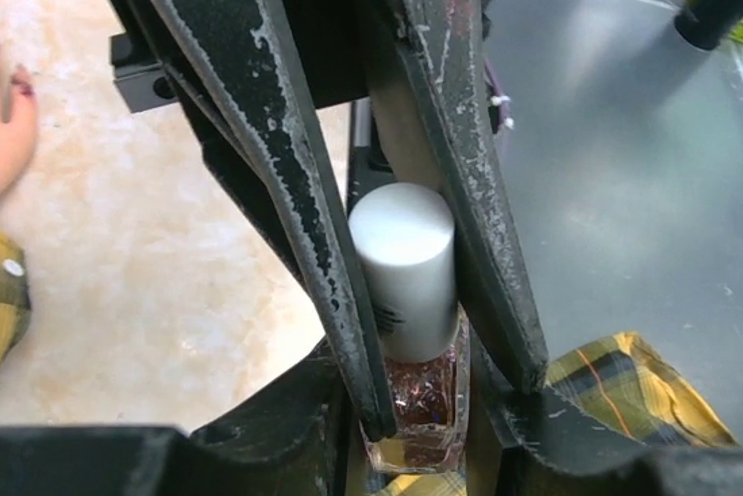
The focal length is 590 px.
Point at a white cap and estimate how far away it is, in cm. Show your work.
Pixel: (401, 225)
Edge pixels: (367, 283), (452, 260)
Apparent size = sqrt((452 - 367)**2 + (283 - 260)**2) = 88 px
Real size ~ 1.3 cm
Distance from the camera = focal length * real size / apparent size = 590 * 1.3 / 88 = 8.7 cm
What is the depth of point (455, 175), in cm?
8.1
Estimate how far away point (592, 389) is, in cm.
44.8
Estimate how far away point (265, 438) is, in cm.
7.2
